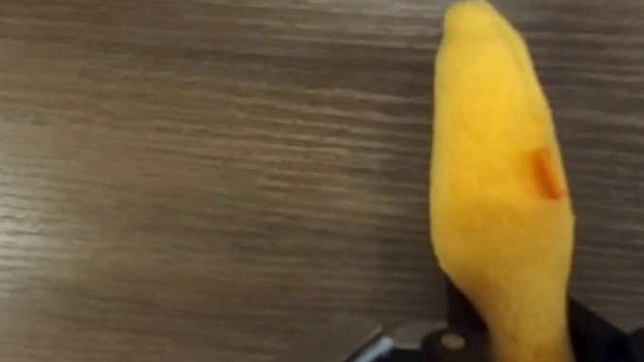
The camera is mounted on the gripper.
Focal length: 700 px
How far is the point at (598, 156) away from the point at (1, 144)?
A: 31.9 cm
B: 15.4 cm
C: 3.6 cm
D: 7.5 cm
B
Tell me the distance between the camera and the point at (266, 294).
A: 9.1 cm
B: 18.7 cm
B
I want to know how far the point at (110, 238) is from the point at (216, 60).
A: 5.6 cm
B: 9.9 cm
A
